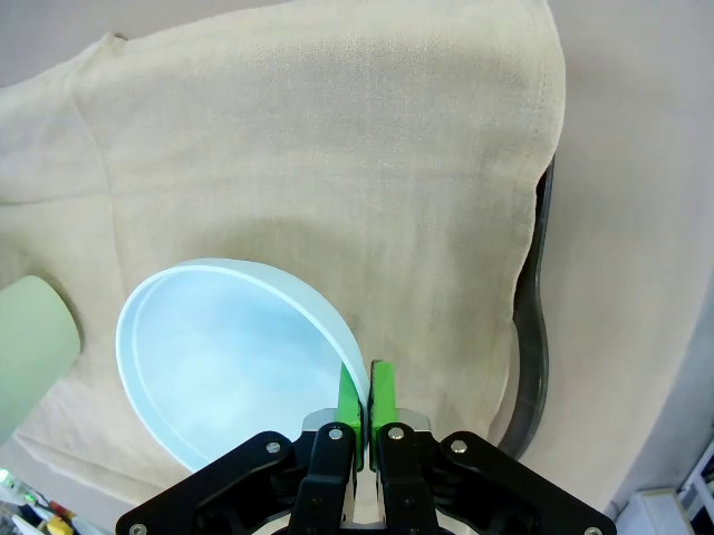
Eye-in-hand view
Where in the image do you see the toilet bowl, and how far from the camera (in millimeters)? Not in view.
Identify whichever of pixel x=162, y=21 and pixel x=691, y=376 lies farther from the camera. Pixel x=691, y=376.
